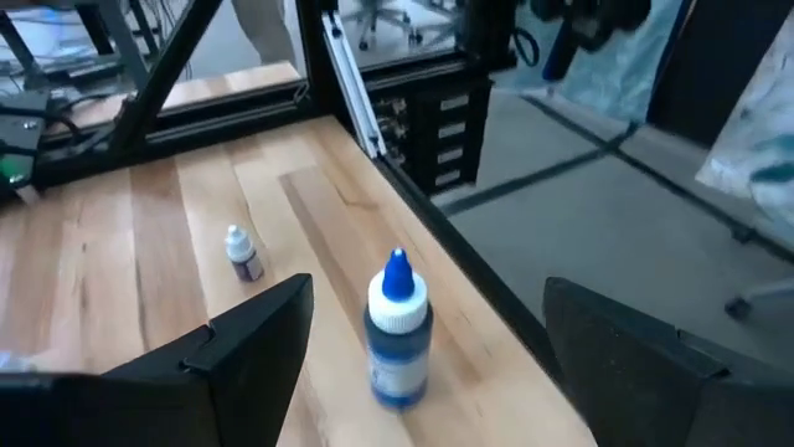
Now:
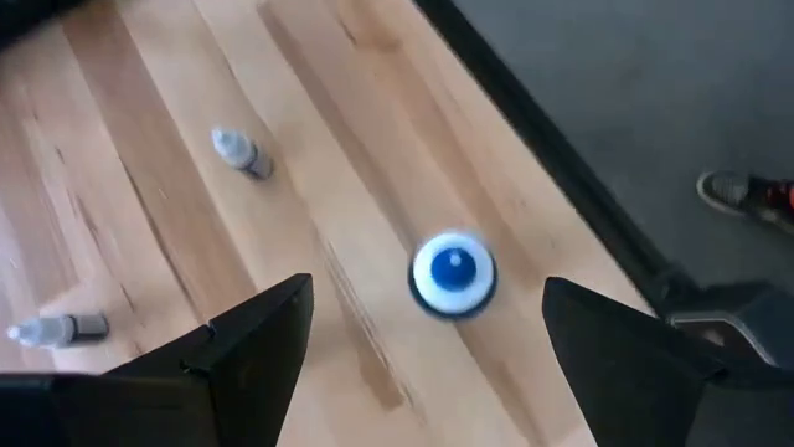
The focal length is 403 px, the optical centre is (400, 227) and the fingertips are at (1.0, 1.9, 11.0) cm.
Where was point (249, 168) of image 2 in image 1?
[245, 264]
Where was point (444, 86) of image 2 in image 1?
[407, 234]
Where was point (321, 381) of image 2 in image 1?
out of view
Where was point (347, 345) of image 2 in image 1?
[297, 428]
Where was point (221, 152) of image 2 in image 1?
[229, 242]
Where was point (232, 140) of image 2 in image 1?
[241, 236]
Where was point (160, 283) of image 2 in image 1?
[128, 354]
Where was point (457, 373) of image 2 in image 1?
out of view
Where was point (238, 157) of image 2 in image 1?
[240, 251]
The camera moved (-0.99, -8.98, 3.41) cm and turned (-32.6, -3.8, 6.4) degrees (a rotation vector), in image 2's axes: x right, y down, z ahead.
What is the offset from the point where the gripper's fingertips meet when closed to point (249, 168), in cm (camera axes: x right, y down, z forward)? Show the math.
Same point in image 1: (245, 264)
Lens distortion: small
Without the rotation = (245, 264) rotated by (32.6, 3.8, -6.4) degrees = (253, 40)
Parallax in y = 40 − 168 = -128 px
Pixels from centre = 40 − 227 = -187 px
Depth = (focal length × move down − pixels from centre × move ahead) / parallax = (403 × (-8.98) − (-187) × 3.41) / (-128) = (-3618.94 − (-637.67)) / (-128) = -2981.27 / (-128) = 23.3 cm
Right of the camera = (x − centre x) × depth / focal length = (249 − 400) × 23.3 / 403 = -8.7 cm
Down from the camera = (y − centre y) × depth / focal length = (168 − 227) × 23.3 / 403 = -3.4 cm
From the fingertips = (right, down, depth) − fingertips = (-8.7, -3.4, 23.3) − (1.0, 1.9, 11.0) = (-9.7, -5.3, 12.3) cm
Would the fingertips close on that exact spot? no
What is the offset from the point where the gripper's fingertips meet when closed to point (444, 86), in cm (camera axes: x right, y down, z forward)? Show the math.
Same point in image 1: (407, 234)
Lens distortion: small
Without the rotation = (407, 234) rotated by (32.6, 3.8, -6.4) degrees = (424, -24)
Parallax in y = -24 − 86 = -110 px
Pixels from centre = -24 − 227 = -251 px
Depth = (focal length × move down − pixels from centre × move ahead) / parallax = (403 × (-8.98) − (-251) × 3.41) / (-110) = (-3618.94 − (-855.91)) / (-110) = -2763.03 / (-110) = 25.1 cm
Right of the camera = (x − centre x) × depth / focal length = (444 − 400) × 25.1 / 403 = 2.7 cm
Down from the camera = (y − centre y) × depth / focal length = (86 − 227) × 25.1 / 403 = -8.8 cm
From the fingertips = (right, down, depth) − fingertips = (2.7, -8.8, 25.1) − (1.0, 1.9, 11.0) = (1.7, -10.7, 14.1) cm
Would the fingertips close on that exact spot? no
